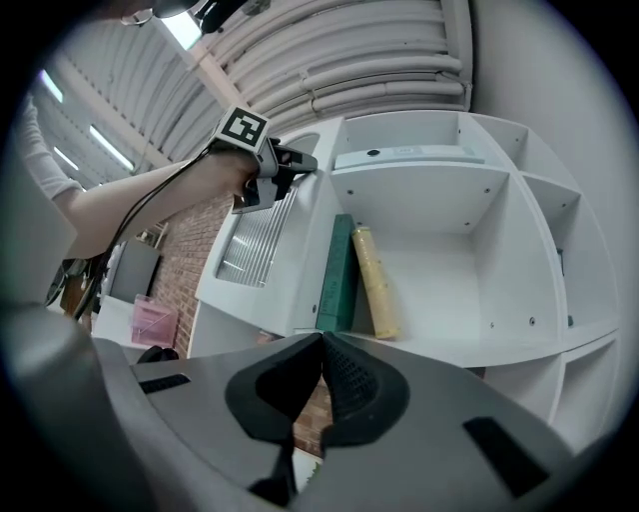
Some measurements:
Question: If you stretched a string from pixel (431, 319) straight to pixel (204, 282), how long would it be in inches?
Answer: 23.2 inches

Question: Estimate how far from the lens pixel (204, 282) is. Report lengths in inches.
Answer: 12.5 inches

Question: For this image, determine the depth of pixel (317, 151). Report lengths in inches.
Answer: 13.8 inches

Question: Pixel (381, 192): more than 30 inches from the lens or not?
Answer: no

Question: Quick sanity check: pixel (429, 293) more than 23 inches out from the camera?
Answer: no

Question: How far is pixel (419, 334) from me, looking through this camera in inches?
Answer: 12.8 inches

Question: Estimate the camera's range to pixel (431, 319). Report lengths in inches.
Answer: 12.9 inches

Question: Estimate depth: pixel (259, 237). Report lengths in inches.
Answer: 12.0 inches

